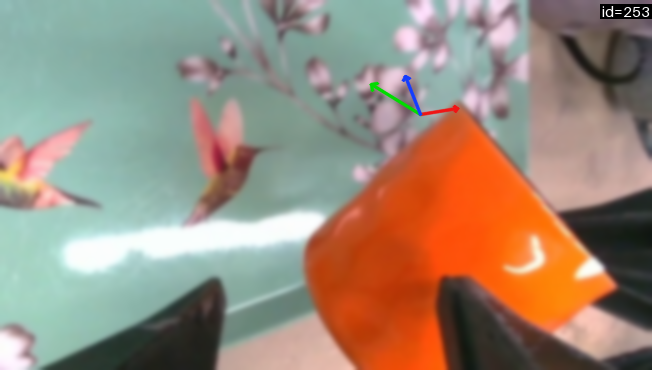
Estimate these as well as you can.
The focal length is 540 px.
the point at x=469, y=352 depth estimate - 126 mm
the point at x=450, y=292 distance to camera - 141 mm
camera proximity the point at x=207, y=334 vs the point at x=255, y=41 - The point at x=207, y=334
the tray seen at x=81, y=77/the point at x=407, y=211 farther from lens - The tray seen at x=81, y=77
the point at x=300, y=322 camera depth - 331 mm
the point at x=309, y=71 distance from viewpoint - 295 mm
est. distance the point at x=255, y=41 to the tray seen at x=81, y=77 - 82 mm
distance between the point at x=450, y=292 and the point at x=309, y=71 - 183 mm
